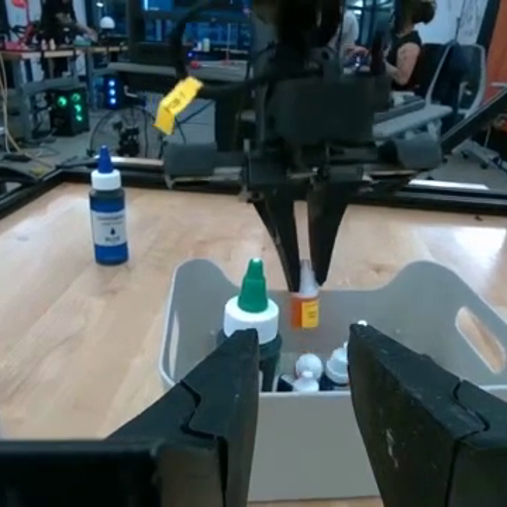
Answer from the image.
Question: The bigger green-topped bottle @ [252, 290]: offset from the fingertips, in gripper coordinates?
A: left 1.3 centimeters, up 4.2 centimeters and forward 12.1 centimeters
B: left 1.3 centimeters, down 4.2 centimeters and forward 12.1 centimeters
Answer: B

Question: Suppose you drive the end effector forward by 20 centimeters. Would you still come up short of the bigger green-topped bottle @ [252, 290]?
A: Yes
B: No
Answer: B

